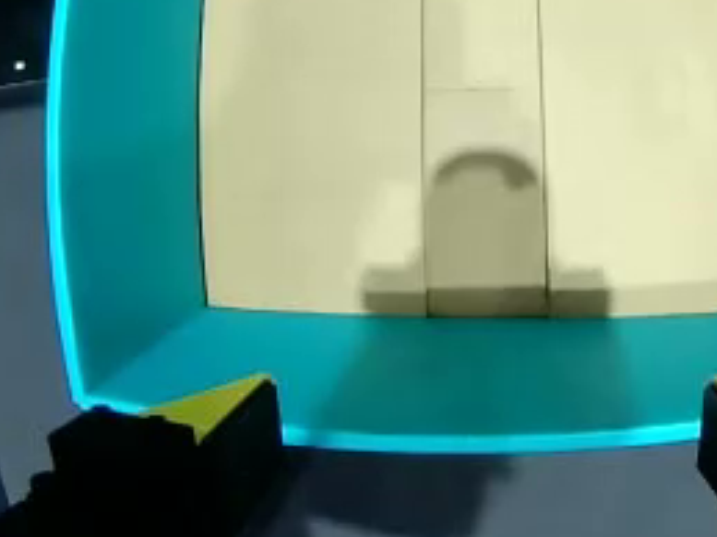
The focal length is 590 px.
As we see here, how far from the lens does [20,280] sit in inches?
16.64

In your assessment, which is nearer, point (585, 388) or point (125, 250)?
point (585, 388)

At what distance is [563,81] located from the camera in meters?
0.300

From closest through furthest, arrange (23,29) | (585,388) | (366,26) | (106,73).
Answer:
1. (585,388)
2. (106,73)
3. (366,26)
4. (23,29)

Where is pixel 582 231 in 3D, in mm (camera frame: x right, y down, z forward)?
(125, -20, 311)

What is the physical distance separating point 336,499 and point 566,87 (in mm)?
306

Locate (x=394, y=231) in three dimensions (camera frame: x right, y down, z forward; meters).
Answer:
(0.021, -0.021, 0.336)

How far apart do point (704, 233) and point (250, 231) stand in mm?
272

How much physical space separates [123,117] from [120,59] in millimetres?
29

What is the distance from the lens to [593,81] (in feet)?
0.971

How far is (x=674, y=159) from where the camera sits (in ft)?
0.960

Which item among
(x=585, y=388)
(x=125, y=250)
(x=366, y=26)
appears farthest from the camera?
(x=366, y=26)

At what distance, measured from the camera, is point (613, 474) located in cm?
33.8

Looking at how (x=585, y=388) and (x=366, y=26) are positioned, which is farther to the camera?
(x=366, y=26)

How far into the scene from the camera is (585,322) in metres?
0.310

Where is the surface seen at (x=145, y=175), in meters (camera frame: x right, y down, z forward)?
(-0.119, -0.045, 0.304)

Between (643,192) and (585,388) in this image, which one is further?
(643,192)

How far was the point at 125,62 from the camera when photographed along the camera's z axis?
0.905 ft

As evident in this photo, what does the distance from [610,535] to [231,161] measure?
34.7 centimetres

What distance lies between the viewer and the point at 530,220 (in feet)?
1.041

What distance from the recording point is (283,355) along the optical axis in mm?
294

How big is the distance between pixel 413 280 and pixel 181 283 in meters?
0.139

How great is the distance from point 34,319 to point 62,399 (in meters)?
0.066
